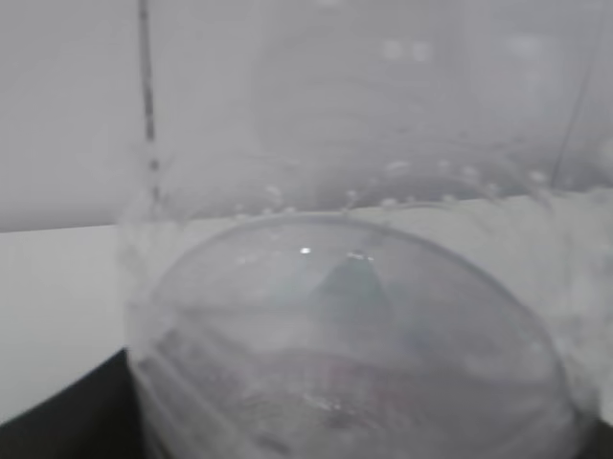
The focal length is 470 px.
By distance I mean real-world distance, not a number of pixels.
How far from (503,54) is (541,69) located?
4.6 centimetres

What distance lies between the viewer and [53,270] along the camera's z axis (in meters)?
0.285

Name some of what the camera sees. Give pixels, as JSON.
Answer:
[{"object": "blurred bottle", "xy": [345, 315]}]

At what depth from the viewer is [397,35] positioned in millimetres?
347

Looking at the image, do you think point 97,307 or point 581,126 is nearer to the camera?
point 97,307

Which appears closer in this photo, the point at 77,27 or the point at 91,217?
the point at 77,27

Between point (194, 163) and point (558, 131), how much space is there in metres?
0.337

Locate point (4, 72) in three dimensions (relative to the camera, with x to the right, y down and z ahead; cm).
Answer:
(-17.9, -8.4, 28.1)

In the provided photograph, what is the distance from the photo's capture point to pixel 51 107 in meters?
0.298

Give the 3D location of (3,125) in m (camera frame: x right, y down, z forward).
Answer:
(-0.189, -0.055, 0.296)

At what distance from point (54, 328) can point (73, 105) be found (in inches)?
5.55

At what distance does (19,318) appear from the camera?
0.247 meters

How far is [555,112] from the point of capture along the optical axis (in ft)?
1.421

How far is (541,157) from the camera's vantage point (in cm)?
45.6

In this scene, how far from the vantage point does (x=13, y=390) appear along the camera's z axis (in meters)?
0.208

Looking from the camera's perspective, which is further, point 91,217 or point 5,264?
point 91,217

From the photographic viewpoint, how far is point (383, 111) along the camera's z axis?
37.5cm

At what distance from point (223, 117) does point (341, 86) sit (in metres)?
0.091
